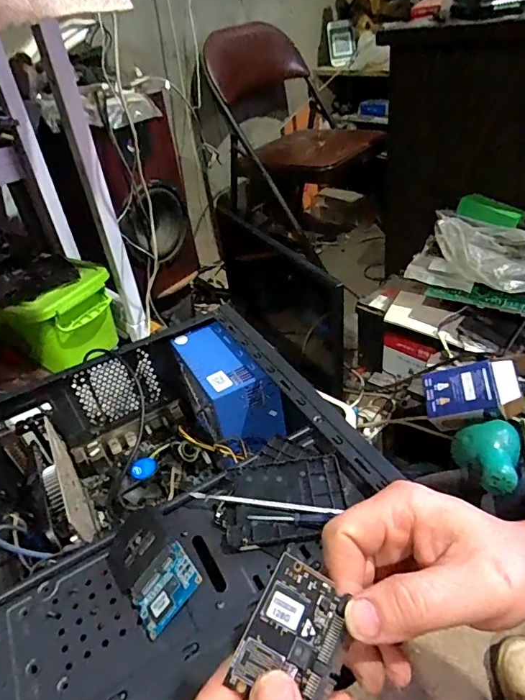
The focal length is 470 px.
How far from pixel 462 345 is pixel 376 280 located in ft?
2.183

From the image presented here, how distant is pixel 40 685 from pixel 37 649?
2.7 cm

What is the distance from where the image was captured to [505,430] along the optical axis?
0.744 m

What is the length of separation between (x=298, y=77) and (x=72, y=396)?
1.259 m

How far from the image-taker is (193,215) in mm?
1608

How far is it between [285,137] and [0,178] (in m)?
0.921

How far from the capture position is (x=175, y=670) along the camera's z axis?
0.302 metres

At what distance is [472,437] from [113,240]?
0.726 m

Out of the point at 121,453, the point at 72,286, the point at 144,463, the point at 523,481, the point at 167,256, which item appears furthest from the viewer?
the point at 167,256

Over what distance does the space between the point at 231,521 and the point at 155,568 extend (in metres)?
0.070

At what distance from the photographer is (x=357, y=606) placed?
0.647 ft

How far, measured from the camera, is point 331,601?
0.203 meters

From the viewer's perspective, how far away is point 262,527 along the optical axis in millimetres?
386

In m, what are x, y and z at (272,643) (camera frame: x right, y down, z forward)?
(0.004, 0.120, 0.190)

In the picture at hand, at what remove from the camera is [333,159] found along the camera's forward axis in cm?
145.5

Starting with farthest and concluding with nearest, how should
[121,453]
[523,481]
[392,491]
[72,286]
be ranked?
1. [72,286]
2. [523,481]
3. [121,453]
4. [392,491]

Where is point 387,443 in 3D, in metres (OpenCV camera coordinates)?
(0.273, 0.204, 1.007)

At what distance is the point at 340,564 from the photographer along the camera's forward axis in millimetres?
218

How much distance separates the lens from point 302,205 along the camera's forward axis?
1865mm

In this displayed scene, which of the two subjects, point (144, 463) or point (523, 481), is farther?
point (523, 481)

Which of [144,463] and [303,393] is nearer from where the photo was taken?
[303,393]

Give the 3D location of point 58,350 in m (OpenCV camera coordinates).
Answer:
(-0.383, 0.000, 0.896)

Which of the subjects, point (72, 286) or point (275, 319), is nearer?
point (72, 286)
